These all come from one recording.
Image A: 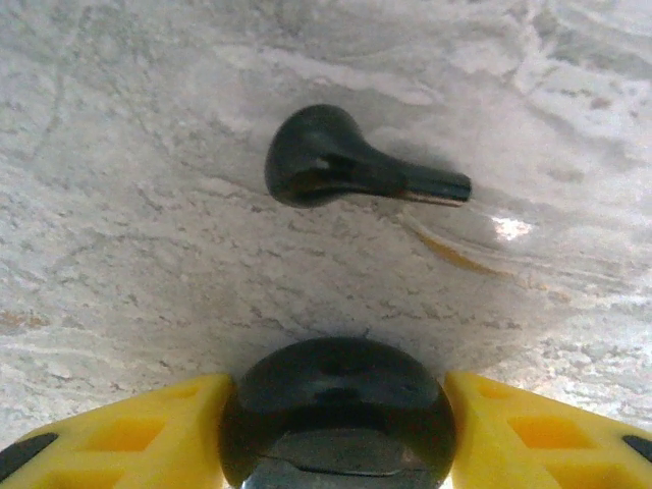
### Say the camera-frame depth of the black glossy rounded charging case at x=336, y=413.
69 mm

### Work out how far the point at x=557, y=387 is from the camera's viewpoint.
98 mm

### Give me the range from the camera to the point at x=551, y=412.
68 mm

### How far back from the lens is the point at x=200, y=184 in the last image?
68 mm

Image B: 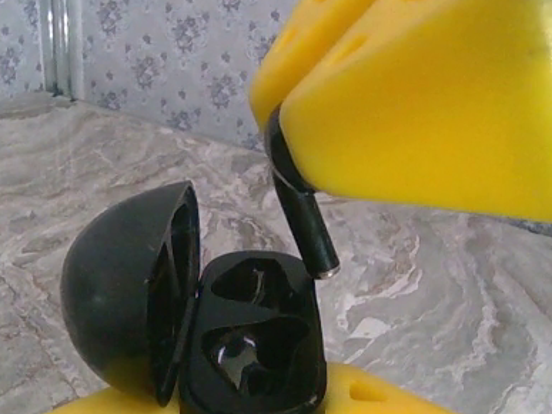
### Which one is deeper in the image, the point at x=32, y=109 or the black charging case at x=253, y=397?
The point at x=32, y=109

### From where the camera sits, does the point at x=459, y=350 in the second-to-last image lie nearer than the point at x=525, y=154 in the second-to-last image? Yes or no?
No

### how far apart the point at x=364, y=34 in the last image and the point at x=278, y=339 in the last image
46 mm

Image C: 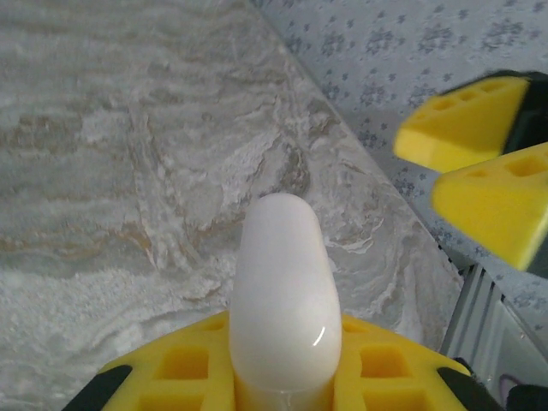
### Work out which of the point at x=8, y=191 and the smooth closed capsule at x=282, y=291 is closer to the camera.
The smooth closed capsule at x=282, y=291

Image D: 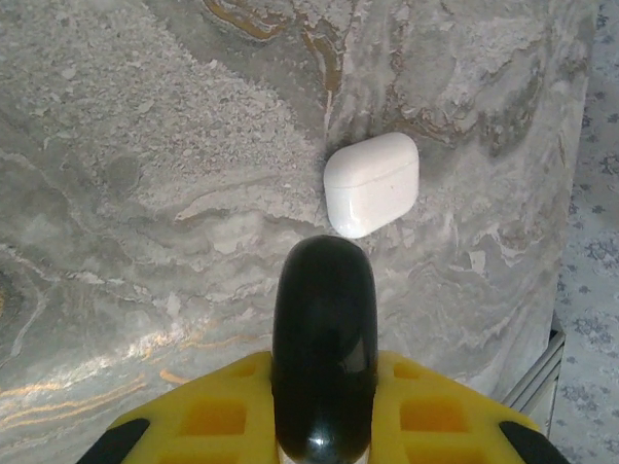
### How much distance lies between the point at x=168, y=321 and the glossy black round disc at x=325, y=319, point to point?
102 mm

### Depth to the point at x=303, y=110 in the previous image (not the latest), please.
524 mm

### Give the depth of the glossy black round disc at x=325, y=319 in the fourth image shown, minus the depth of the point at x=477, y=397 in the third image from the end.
-331 mm

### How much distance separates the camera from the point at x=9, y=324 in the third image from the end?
388 mm

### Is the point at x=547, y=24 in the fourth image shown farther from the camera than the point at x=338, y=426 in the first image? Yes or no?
Yes

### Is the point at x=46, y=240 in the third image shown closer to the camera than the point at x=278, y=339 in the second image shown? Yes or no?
No

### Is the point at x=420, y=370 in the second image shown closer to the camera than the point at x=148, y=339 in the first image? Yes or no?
No

